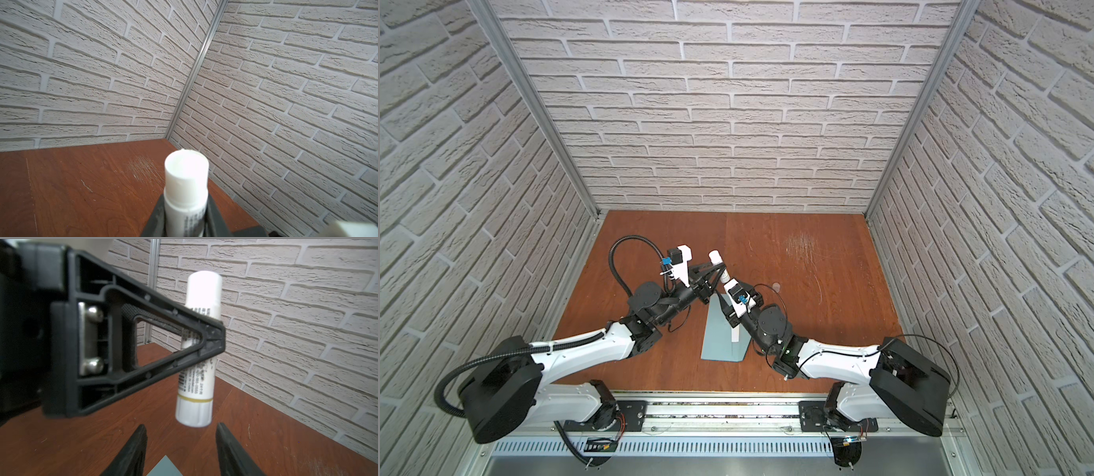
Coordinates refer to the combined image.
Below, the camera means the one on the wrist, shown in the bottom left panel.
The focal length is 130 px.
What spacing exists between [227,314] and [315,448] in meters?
0.490

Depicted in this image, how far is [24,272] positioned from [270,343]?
59.4 cm

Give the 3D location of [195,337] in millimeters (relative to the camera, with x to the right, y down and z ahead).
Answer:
(9, -9, 80)

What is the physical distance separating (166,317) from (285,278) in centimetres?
54.4

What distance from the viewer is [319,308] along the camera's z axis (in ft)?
1.318

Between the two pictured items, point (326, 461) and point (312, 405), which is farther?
point (312, 405)

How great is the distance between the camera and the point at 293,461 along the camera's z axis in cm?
33.4

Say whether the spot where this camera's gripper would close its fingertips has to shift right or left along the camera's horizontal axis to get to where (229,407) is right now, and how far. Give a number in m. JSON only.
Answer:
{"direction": "right", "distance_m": 0.168}

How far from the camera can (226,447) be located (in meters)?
0.076

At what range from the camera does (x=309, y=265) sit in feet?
1.287

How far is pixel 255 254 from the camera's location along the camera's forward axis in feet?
1.513

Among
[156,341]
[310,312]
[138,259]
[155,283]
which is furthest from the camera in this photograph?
[156,341]

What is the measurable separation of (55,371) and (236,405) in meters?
0.515

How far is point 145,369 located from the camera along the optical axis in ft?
0.211

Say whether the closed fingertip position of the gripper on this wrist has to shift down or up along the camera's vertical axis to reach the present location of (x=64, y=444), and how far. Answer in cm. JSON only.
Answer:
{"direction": "down", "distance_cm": 12.1}

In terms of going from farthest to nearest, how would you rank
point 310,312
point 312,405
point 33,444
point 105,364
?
point 312,405 → point 310,312 → point 33,444 → point 105,364

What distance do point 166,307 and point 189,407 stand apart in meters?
0.056

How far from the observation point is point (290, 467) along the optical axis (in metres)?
0.319

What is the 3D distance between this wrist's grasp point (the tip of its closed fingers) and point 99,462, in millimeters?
267

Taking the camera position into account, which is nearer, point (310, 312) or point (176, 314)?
point (176, 314)

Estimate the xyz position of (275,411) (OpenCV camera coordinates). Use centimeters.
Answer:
(34.3, 19.4, 48.2)

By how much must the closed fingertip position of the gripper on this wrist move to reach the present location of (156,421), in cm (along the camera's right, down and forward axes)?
(-6.5, 11.7, 26.4)

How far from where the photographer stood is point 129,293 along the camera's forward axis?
0.060m

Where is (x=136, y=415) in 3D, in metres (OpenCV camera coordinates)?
(-0.122, 0.154, 0.361)

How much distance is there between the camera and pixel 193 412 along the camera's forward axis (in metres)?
0.081

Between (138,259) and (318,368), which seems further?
(138,259)

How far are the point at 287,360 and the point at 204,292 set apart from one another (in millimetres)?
543
